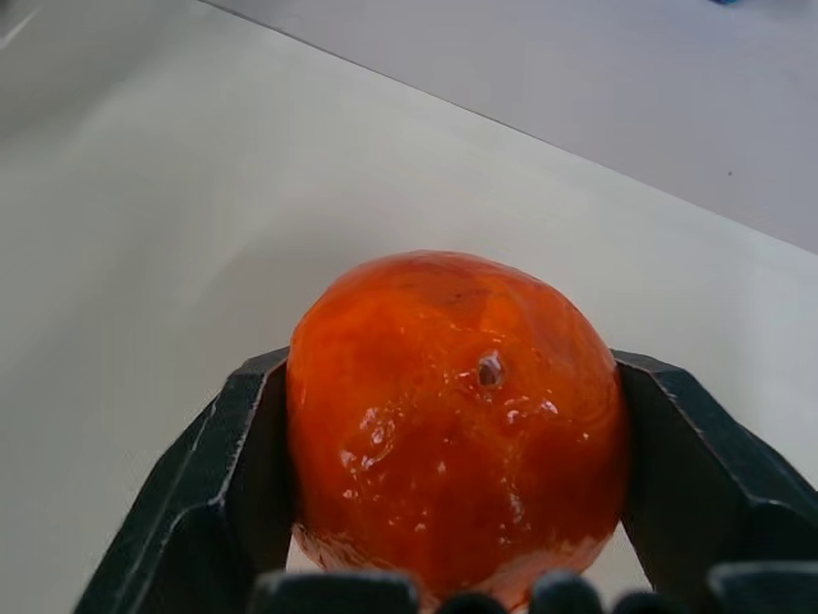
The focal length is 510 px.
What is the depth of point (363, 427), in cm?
6.6
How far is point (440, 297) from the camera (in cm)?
7.3
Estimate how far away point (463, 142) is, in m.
0.18
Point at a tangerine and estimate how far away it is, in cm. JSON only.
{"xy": [455, 416], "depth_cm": 6.4}
